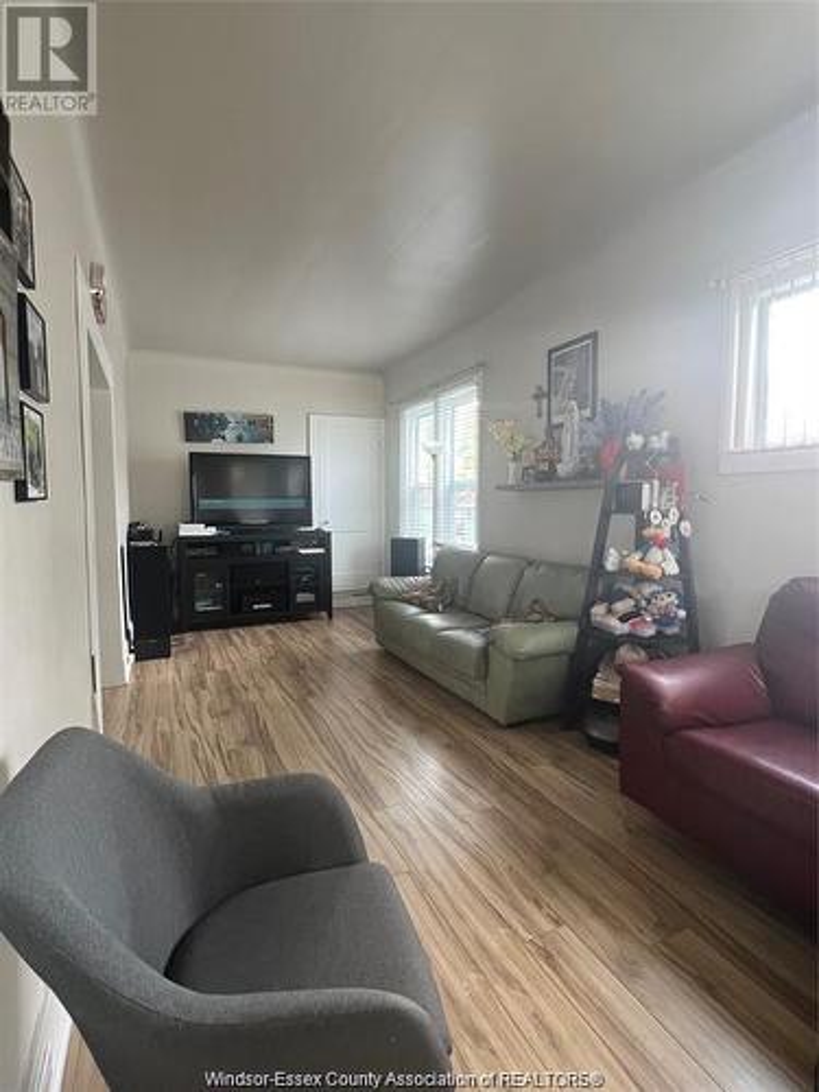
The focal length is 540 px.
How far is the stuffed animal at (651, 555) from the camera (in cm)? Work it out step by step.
Edges: (623, 560), (677, 560)
True size ~ 25.5 cm
Size in the image = 677 - 623 = 54 px
Depth = focal length * true size / size in the image = 540 * 25.5 / 54 = 255.0 cm
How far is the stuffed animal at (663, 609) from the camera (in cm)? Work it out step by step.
Edges: (666, 590), (666, 634)
True size ~ 20.8 cm
Size in the image = 634 - 590 = 44 px
Depth = focal length * true size / size in the image = 540 * 20.8 / 44 = 255.3 cm
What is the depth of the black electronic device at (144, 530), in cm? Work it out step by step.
Edges: (127, 532), (161, 532)
True size ~ 28.5 cm
Size in the image = 161 - 127 = 34 px
Depth = focal length * true size / size in the image = 540 * 28.5 / 34 = 452.6 cm
